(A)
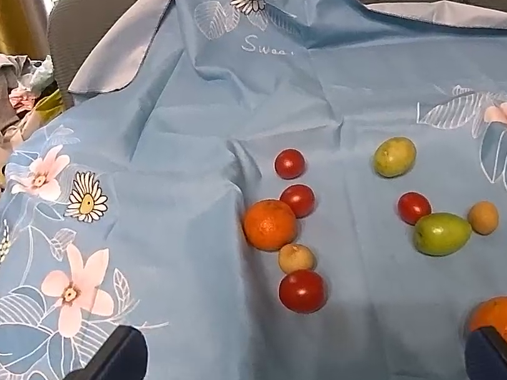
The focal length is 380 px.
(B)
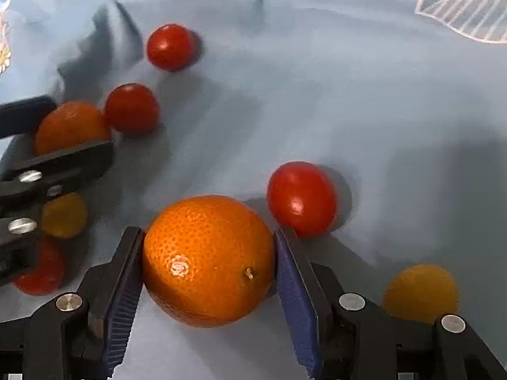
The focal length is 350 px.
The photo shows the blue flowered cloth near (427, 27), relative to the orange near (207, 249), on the right.
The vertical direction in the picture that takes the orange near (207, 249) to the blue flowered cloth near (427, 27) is up.
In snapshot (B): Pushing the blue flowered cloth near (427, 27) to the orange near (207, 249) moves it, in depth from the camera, closer
